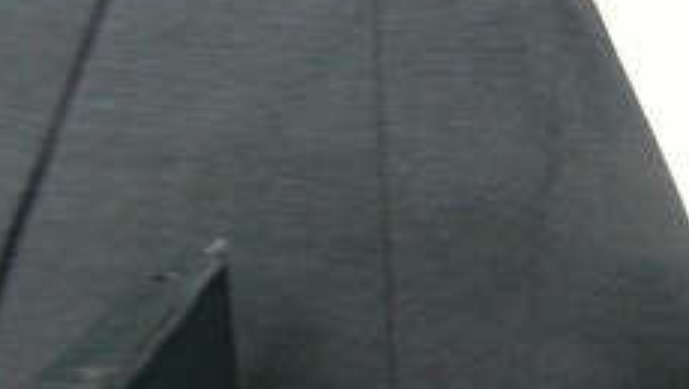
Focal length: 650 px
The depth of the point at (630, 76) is 15 cm.
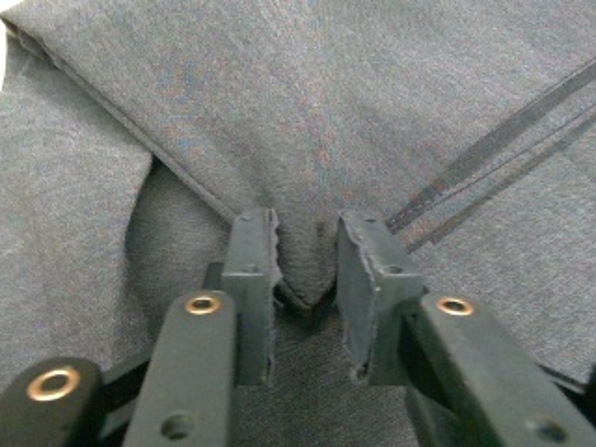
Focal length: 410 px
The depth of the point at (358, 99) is 13 cm.
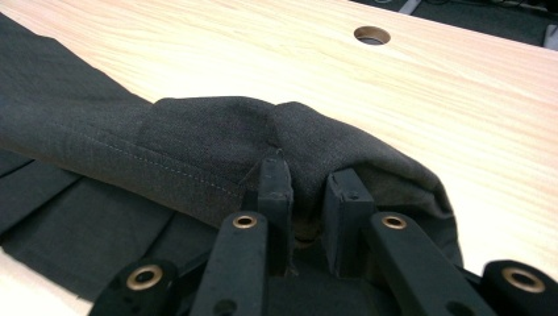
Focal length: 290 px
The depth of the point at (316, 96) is 32 cm.
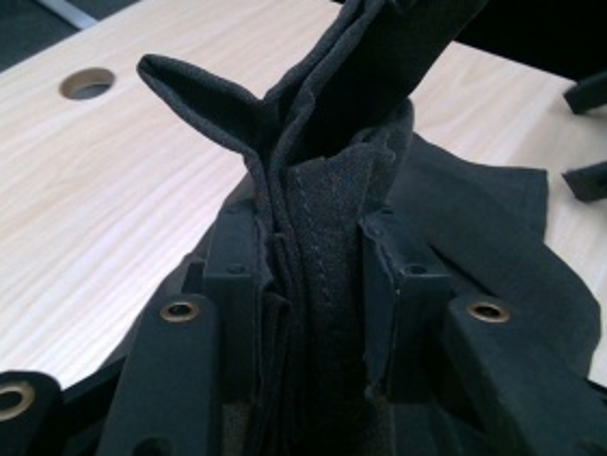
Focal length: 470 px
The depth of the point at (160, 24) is 47 cm.
